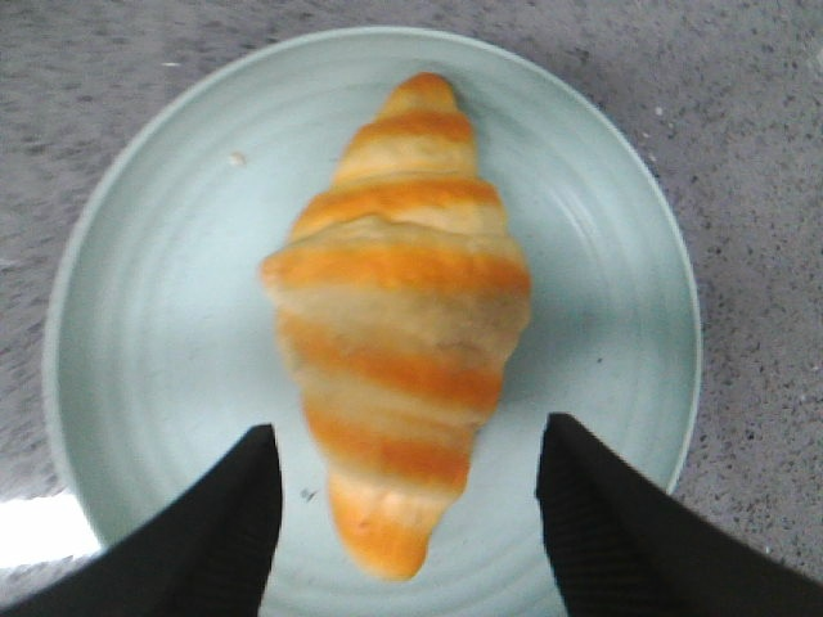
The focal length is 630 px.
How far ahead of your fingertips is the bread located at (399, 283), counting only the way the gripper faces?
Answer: about 6.7 cm
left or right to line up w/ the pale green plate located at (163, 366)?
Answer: left
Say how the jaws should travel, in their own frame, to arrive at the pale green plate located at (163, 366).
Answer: left: 8.1 cm / down: 2.3 cm / forward: 8.7 cm
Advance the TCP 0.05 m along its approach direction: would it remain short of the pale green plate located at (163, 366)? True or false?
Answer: true
